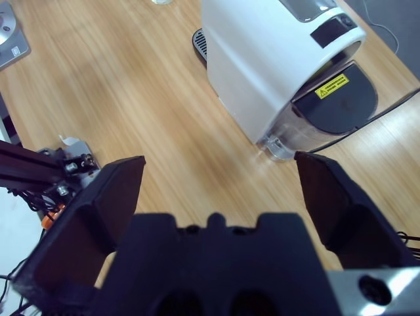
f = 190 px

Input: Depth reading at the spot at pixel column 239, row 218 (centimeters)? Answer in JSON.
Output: {"answer_cm": 36}
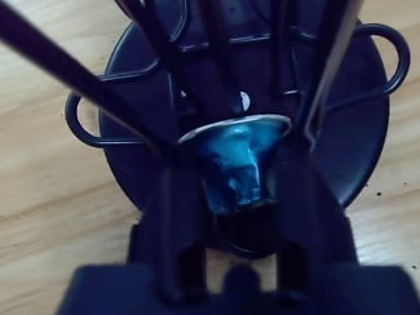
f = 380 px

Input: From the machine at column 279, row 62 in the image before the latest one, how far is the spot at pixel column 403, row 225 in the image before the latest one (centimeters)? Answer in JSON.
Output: {"answer_cm": 40}
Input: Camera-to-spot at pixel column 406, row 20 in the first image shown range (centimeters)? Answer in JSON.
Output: {"answer_cm": 144}
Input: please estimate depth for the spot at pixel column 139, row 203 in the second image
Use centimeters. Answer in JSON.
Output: {"answer_cm": 15}
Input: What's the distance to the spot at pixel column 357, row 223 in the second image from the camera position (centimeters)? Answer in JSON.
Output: {"answer_cm": 14}
